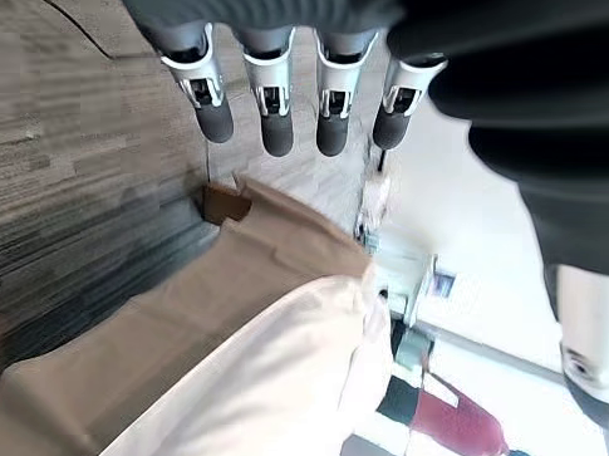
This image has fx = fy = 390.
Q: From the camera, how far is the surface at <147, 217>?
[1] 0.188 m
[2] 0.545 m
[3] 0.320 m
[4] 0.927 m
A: 4
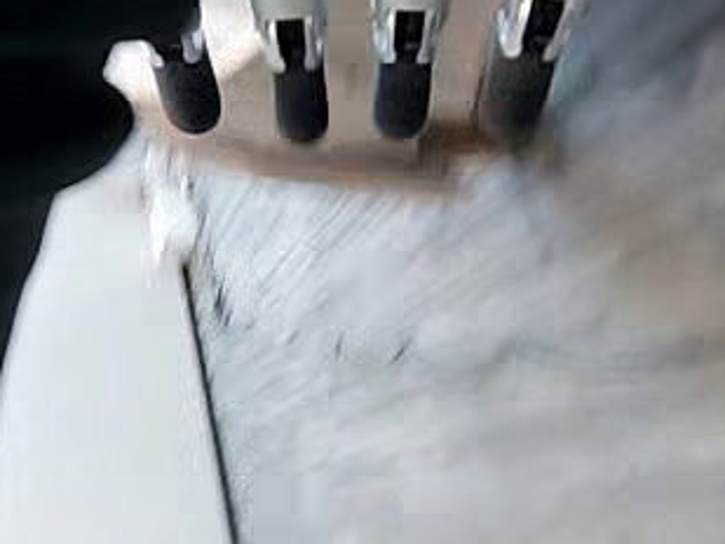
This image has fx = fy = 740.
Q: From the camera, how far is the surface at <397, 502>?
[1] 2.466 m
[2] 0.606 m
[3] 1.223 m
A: 3
